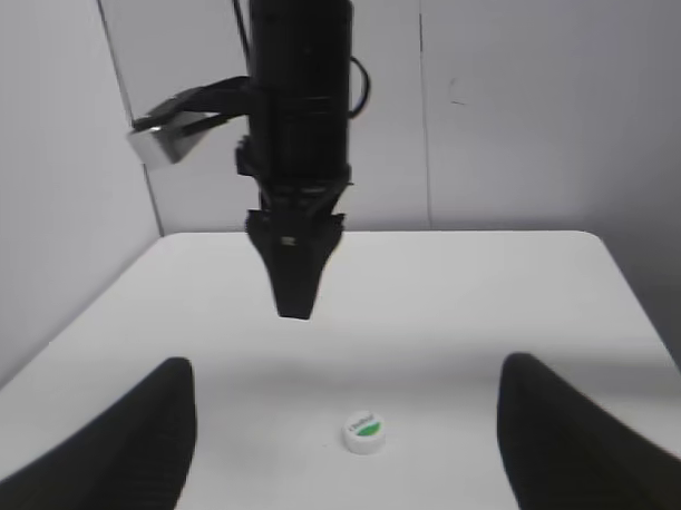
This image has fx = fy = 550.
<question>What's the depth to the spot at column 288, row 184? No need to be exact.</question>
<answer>12 inches.</answer>
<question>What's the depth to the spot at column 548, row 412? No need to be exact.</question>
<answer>4 inches.</answer>
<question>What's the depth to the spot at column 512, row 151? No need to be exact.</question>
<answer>27 inches.</answer>
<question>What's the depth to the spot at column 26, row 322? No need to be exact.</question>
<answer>22 inches.</answer>
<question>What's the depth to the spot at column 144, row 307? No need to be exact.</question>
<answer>24 inches.</answer>
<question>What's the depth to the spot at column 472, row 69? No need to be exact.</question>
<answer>25 inches.</answer>
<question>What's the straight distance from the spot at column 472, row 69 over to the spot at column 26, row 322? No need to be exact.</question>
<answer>22 inches.</answer>
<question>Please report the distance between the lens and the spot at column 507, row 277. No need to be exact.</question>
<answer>24 inches.</answer>
